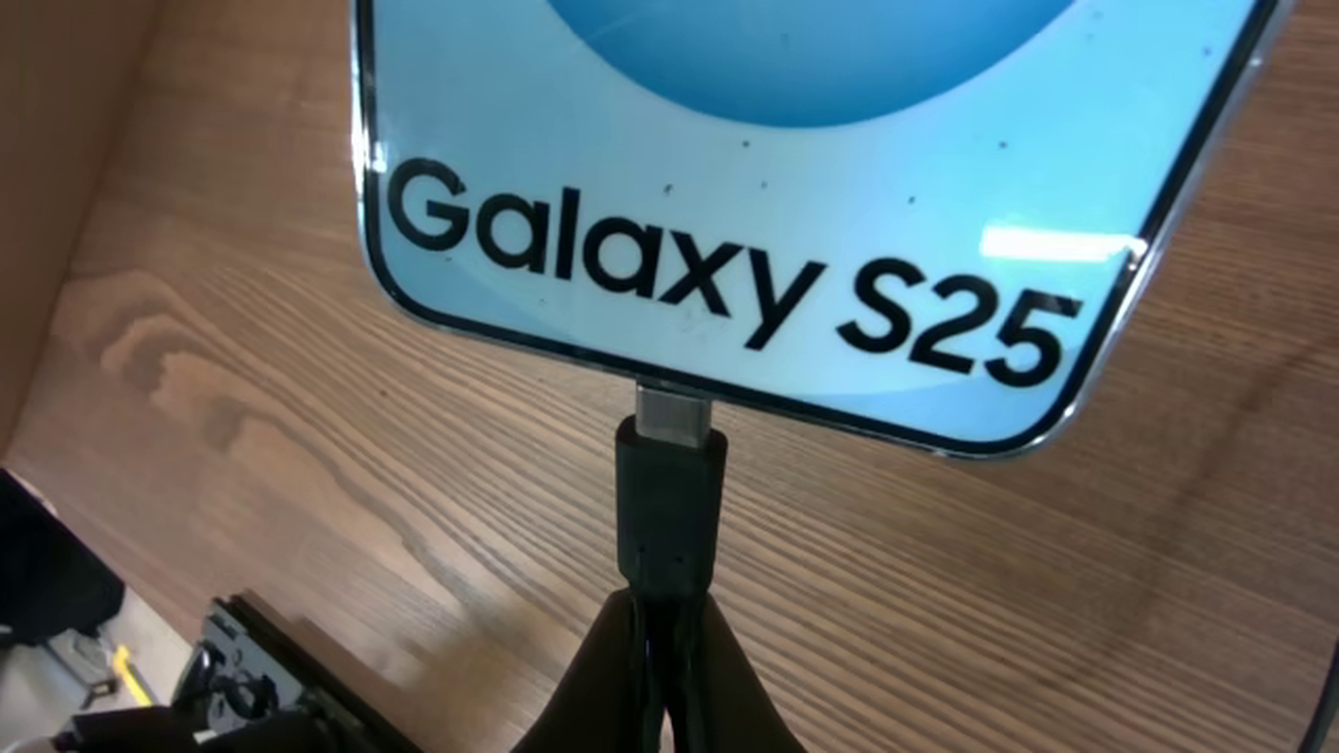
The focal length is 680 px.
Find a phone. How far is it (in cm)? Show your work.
Location: (806, 208)
Endpoints: (362, 229), (1170, 229)
Size in pixels = 1170 - 362 = 808 px
Real size ~ 6.9 cm
Depth = focal length * real size / size in pixels = 680 * 6.9 / 808 = 5.8 cm
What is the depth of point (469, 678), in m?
0.40
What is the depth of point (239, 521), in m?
0.51
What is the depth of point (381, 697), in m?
0.43
